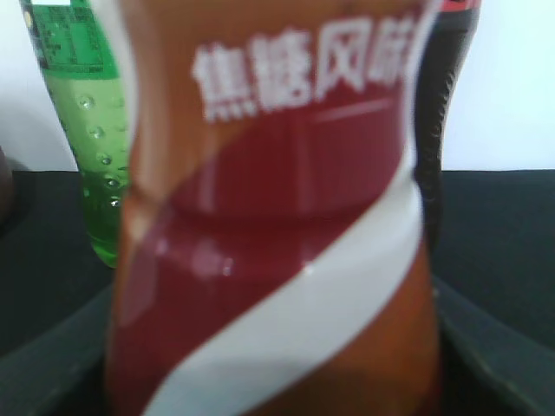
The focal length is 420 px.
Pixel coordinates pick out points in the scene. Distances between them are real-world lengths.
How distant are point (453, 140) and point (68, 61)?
21.6 centimetres

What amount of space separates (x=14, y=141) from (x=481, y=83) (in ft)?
0.986

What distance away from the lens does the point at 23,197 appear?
26.4 cm

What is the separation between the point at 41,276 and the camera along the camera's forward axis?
0.203m

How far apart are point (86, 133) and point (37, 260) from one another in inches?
3.50

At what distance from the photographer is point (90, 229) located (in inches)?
7.47

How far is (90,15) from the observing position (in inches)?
5.44

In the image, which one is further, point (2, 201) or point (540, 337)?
point (2, 201)

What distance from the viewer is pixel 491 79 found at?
244 mm

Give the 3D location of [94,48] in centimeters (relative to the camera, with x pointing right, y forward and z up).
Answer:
(-6.1, 14.3, 4.8)

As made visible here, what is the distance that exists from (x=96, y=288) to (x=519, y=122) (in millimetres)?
250

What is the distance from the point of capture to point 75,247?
0.220 m

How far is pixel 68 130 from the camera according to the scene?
166mm

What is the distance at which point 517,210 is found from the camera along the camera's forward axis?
0.229m

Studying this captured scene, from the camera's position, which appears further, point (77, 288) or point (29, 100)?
point (29, 100)

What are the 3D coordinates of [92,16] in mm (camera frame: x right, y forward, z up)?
(-60, 138, 57)

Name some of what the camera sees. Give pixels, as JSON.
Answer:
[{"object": "coffee bottle", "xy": [268, 225]}]
